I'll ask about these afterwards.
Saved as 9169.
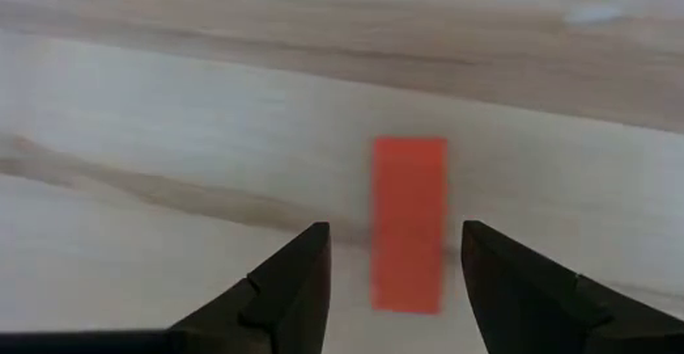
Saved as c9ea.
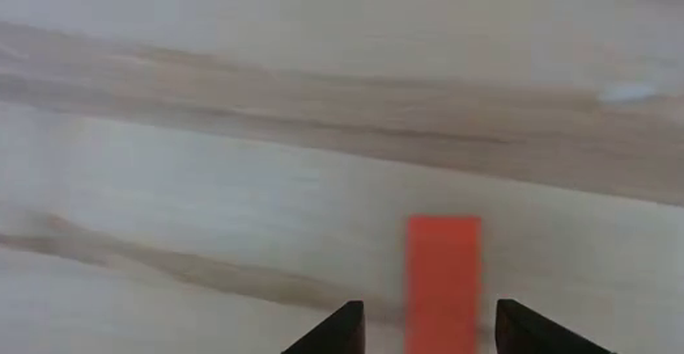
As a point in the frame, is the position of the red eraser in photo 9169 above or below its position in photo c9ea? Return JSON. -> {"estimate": "above"}
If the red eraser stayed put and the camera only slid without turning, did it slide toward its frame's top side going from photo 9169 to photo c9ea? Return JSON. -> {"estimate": "yes"}
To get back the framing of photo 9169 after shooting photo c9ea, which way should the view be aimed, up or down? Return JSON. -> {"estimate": "down"}
